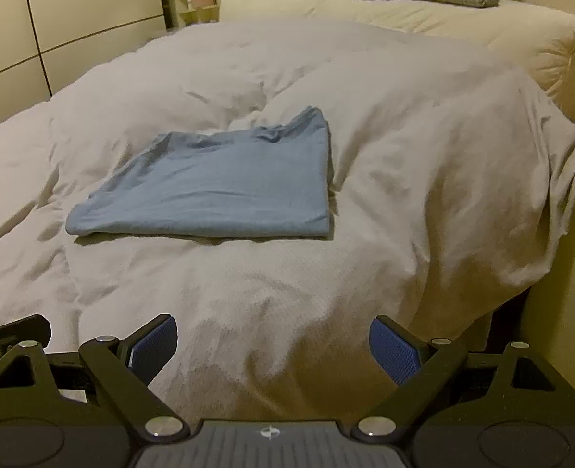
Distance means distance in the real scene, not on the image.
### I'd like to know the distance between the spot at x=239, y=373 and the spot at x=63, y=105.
Estimated: 96.2 centimeters.

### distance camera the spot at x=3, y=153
69.0 centimeters, roughly.

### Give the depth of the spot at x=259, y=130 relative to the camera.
Maybe 47.6 centimeters.

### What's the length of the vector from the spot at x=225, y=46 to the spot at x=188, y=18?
Estimated: 140.3 centimeters.

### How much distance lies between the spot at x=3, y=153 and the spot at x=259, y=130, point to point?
72.8 centimeters

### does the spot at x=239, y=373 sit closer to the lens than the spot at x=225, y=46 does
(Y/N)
Y.

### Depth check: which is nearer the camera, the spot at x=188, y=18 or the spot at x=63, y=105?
That's the spot at x=63, y=105.

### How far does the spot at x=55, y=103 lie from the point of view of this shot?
I'd estimate 94.8 centimeters.

